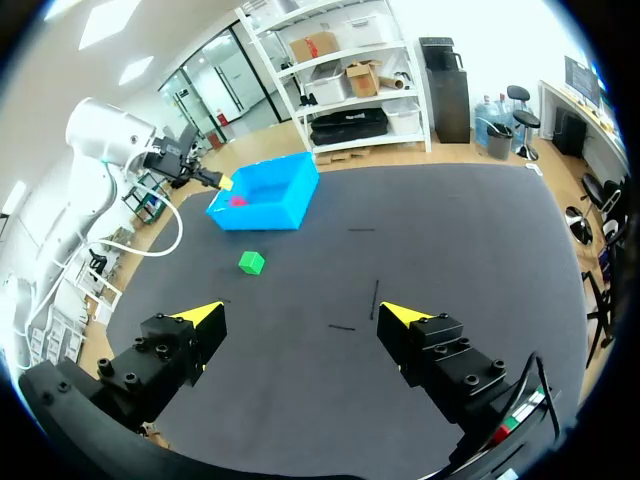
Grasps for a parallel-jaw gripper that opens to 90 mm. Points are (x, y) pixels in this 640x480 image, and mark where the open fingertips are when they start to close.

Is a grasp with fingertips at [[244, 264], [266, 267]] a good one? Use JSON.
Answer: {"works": true}

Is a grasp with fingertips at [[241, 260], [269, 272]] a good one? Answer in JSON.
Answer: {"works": true}

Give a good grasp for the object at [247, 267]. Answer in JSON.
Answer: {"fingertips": [[248, 277], [261, 254]]}

